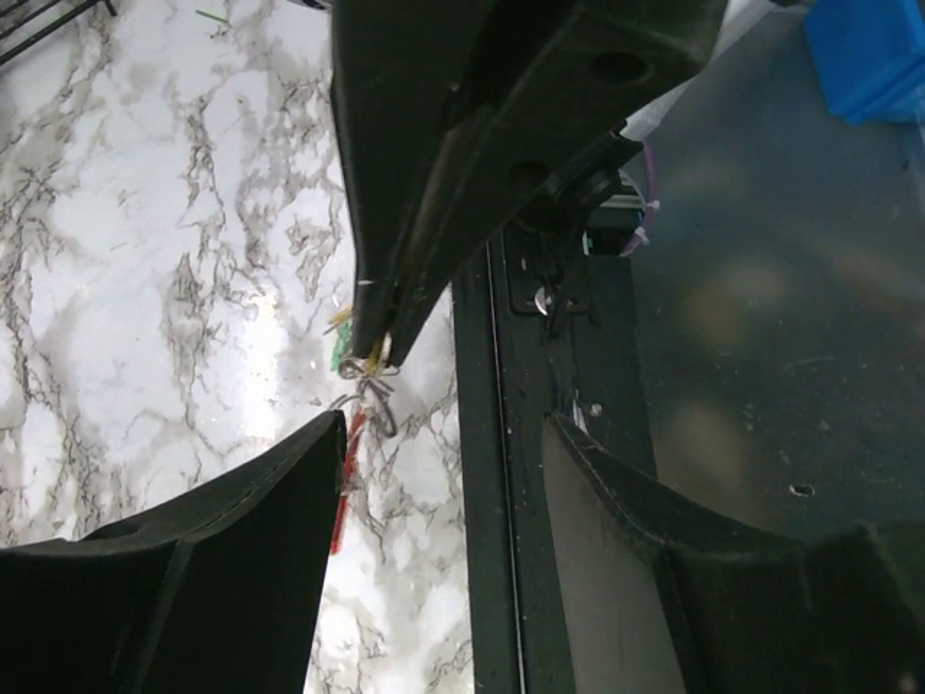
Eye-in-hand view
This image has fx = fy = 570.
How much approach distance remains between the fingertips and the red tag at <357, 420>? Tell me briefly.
About 0.154 m along the axis.
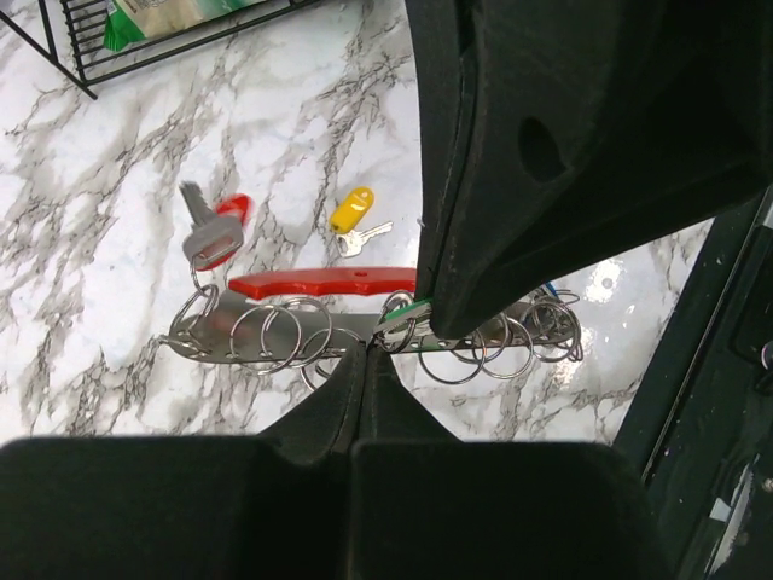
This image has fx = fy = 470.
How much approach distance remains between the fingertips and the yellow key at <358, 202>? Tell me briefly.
About 0.250 m along the axis.
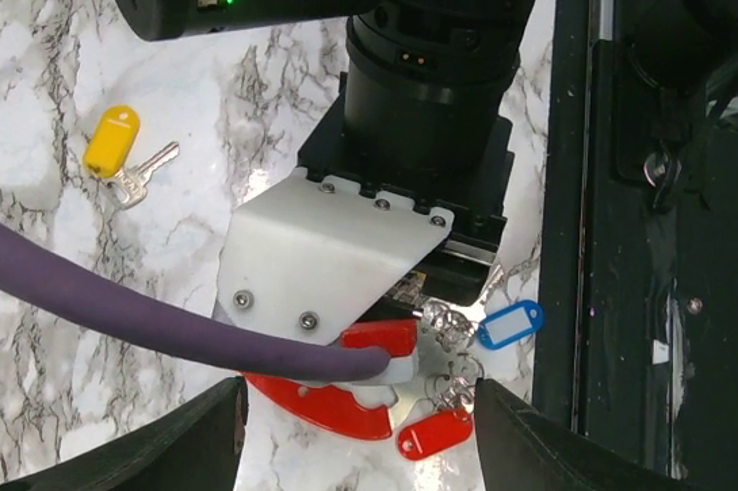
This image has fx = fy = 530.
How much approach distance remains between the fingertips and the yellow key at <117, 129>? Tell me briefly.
About 0.216 m along the axis.
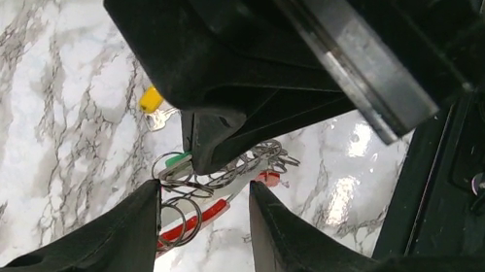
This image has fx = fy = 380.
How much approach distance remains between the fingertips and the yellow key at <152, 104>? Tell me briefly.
About 0.219 m along the axis.
